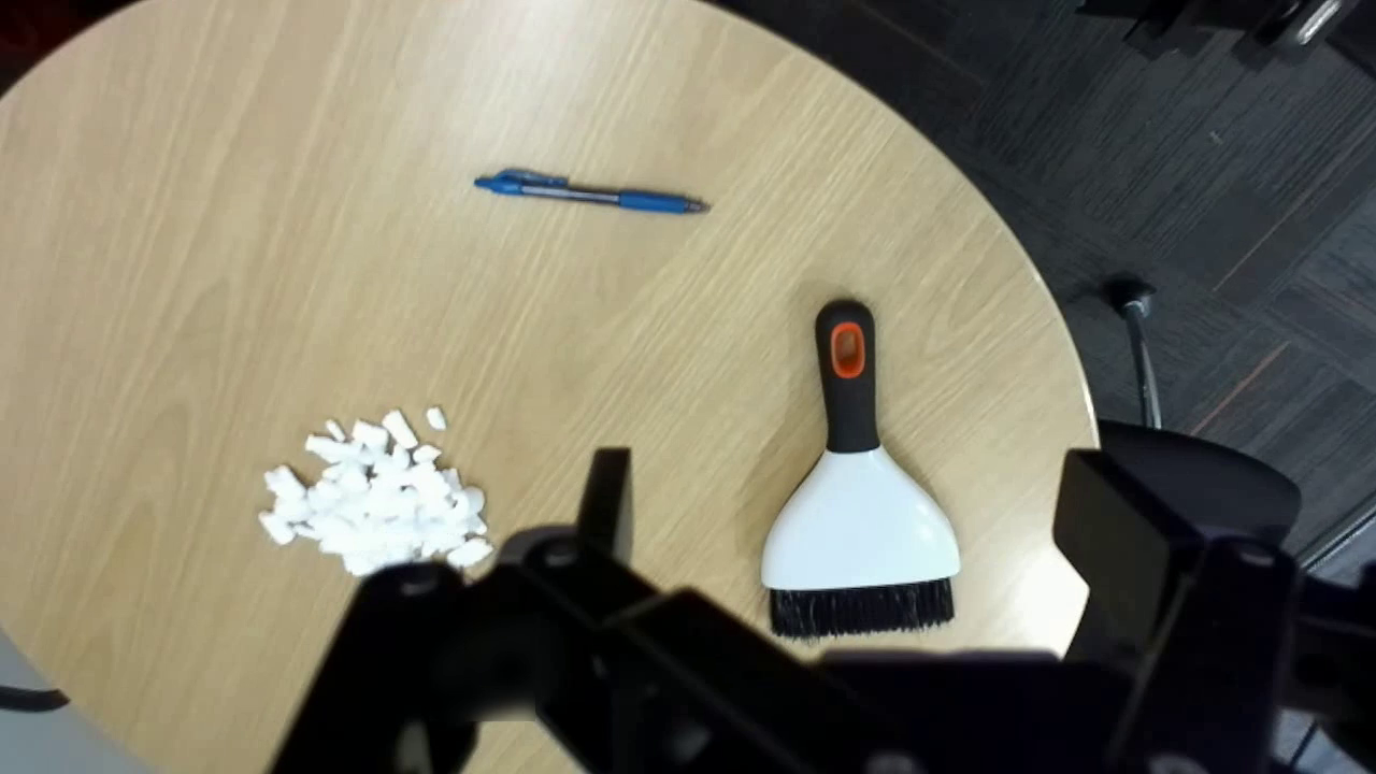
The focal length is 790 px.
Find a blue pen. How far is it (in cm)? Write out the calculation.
Pixel: (591, 195)
Endpoints: (478, 178), (708, 205)
Span in the image = √((708 - 478)² + (205 - 178)²) = 232 px
True span ≈ 13.8 cm
Distance from the camera = focal length × true span / span in the image = 790 × 13.8 / 232 = 47.0 cm
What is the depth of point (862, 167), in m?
0.460
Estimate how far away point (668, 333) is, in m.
0.522
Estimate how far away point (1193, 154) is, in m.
1.098
